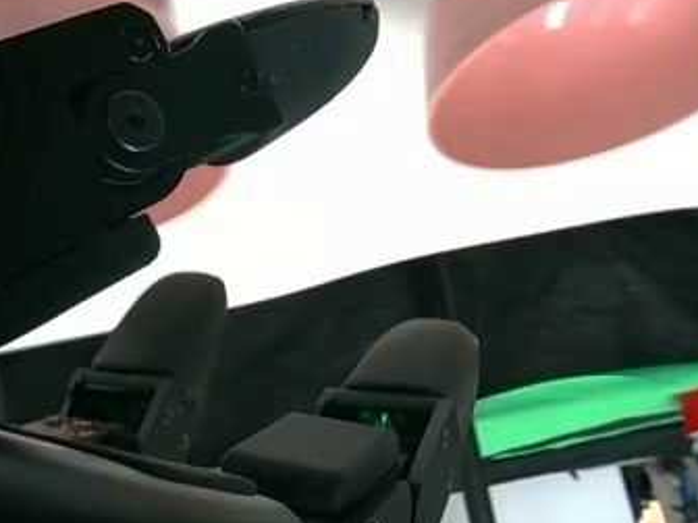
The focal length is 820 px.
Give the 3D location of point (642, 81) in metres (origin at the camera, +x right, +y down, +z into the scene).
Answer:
(0.108, -0.066, 0.307)

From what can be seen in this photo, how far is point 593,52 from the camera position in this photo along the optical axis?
0.310m

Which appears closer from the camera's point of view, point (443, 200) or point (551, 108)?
point (551, 108)

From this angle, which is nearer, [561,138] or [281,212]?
[561,138]

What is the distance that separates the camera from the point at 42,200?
3.38 inches

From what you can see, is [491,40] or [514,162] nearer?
[491,40]

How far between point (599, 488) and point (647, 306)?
131.0cm

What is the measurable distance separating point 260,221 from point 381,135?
10.1cm

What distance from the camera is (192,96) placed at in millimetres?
98

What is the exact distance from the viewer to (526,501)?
199.7 centimetres

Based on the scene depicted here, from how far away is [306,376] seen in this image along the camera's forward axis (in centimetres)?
86.4

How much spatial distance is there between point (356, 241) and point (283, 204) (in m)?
0.096

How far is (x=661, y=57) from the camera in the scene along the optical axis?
0.986 feet

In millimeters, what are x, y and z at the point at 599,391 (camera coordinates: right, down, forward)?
(252, 131, 824)

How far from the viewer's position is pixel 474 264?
34.80 inches

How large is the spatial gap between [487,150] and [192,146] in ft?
0.726

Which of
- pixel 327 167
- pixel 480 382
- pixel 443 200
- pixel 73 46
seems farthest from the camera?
pixel 480 382

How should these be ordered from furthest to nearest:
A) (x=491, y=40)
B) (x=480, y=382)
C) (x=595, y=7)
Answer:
(x=480, y=382) → (x=595, y=7) → (x=491, y=40)

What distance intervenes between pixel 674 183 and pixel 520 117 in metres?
0.296

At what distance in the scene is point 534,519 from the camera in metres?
1.993

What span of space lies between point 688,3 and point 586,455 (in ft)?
3.343

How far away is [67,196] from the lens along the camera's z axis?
3.47 inches

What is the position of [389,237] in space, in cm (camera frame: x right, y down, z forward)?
(2.6, -1.5, 54.6)
